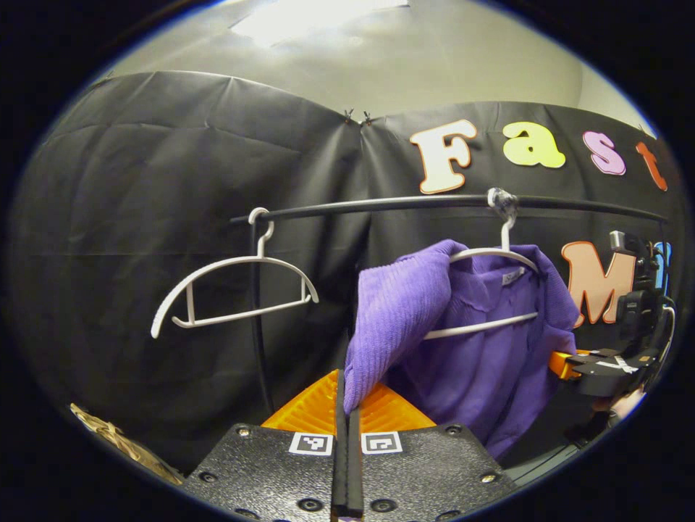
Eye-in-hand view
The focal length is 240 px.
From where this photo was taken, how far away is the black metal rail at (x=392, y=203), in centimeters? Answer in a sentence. Its depth is about 29.8cm.
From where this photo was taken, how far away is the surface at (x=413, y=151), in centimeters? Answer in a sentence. Its depth is about 93.0cm.
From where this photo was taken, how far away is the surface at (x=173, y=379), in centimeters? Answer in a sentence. Its depth is about 39.9cm.
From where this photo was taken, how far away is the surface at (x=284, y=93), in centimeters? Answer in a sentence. Its depth is about 74.9cm.
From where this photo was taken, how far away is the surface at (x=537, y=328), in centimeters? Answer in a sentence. Its depth is about 22.7cm.
